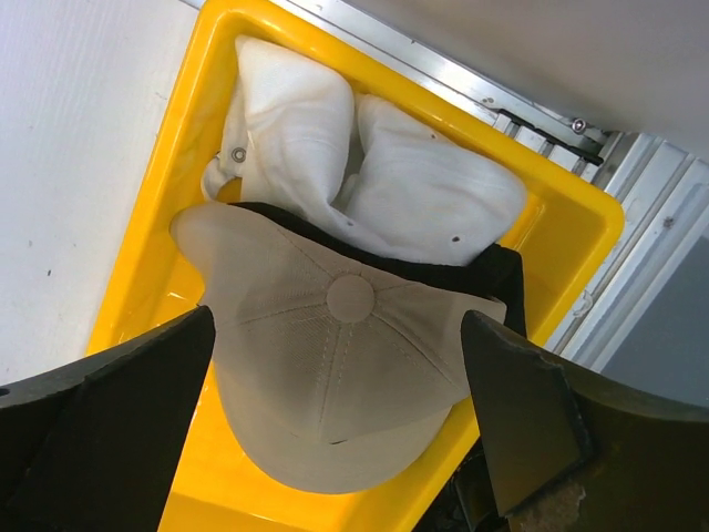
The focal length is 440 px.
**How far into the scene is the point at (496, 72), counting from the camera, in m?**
0.274 m

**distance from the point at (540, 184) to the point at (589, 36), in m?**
0.075 m

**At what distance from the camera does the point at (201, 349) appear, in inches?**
5.5 in

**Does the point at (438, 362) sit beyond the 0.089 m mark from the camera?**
yep

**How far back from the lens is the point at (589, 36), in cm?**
19.7 cm

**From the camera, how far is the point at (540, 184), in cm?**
24.2 cm

